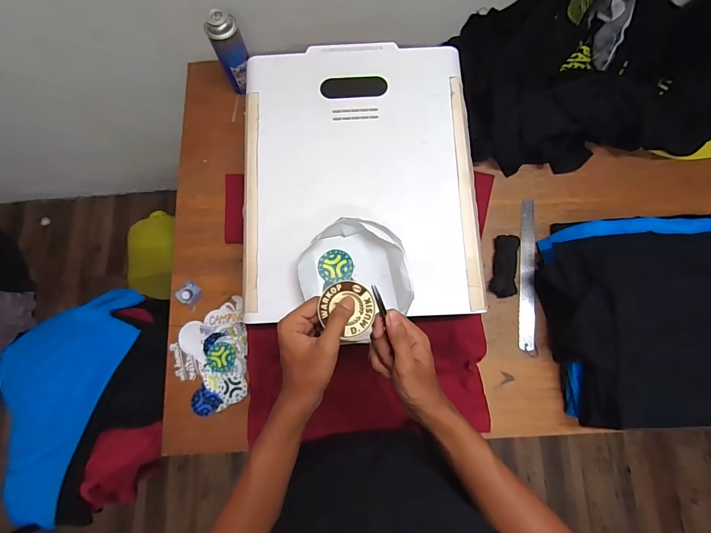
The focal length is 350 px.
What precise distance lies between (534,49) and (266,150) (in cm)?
58.0

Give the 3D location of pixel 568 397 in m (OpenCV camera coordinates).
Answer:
(0.410, 0.252, 0.674)

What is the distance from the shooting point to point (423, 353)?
15.88 inches

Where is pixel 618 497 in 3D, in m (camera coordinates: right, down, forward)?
(1.012, 0.889, 1.345)

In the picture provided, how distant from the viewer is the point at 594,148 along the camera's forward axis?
79.5cm

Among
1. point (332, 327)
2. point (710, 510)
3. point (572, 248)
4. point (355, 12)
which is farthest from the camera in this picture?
point (710, 510)

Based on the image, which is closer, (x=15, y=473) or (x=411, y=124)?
(x=411, y=124)

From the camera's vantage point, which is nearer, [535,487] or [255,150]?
[255,150]

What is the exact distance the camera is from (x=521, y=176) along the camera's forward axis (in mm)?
786

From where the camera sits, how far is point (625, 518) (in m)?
1.340

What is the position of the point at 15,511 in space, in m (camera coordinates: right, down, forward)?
(-0.800, 0.576, 0.821)

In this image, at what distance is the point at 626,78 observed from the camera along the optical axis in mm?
720

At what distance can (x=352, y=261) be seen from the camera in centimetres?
58.0

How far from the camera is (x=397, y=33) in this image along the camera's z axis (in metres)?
1.063

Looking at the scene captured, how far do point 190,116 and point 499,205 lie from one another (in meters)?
0.738

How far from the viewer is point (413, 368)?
15.22 inches

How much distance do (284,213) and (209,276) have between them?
0.838 ft

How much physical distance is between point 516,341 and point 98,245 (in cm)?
177.5

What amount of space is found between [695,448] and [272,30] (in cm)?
212.9

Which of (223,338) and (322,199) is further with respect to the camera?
(223,338)

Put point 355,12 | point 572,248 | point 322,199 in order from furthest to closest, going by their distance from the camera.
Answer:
point 355,12 → point 572,248 → point 322,199

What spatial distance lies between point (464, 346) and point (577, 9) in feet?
2.354

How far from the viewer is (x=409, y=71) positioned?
640 mm
